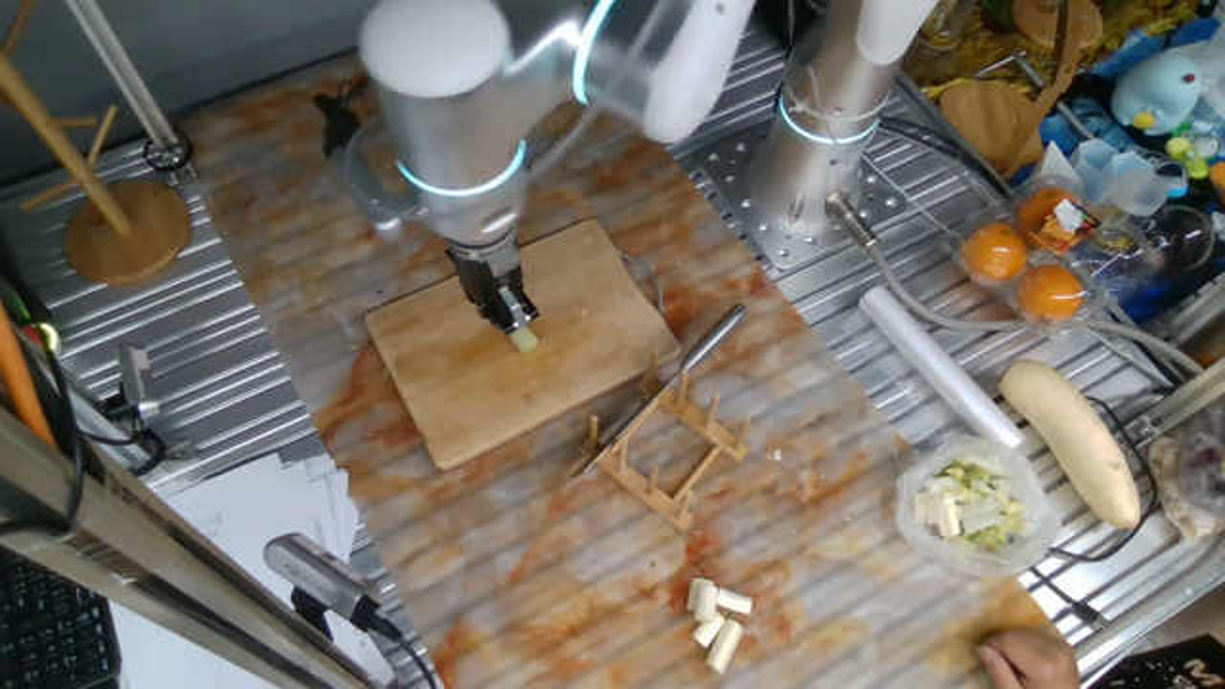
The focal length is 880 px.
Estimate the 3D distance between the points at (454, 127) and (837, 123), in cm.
60.1
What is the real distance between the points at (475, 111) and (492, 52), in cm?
4.5
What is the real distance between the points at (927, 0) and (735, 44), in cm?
39.2
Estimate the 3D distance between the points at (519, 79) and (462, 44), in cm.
6.9
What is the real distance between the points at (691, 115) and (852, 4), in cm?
37.9
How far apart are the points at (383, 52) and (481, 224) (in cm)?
19.3
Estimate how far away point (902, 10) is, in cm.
89.6
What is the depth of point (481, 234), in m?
0.724
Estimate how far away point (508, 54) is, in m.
0.578
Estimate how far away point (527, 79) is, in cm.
60.9
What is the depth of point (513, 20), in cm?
57.7
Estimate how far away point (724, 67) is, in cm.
63.4
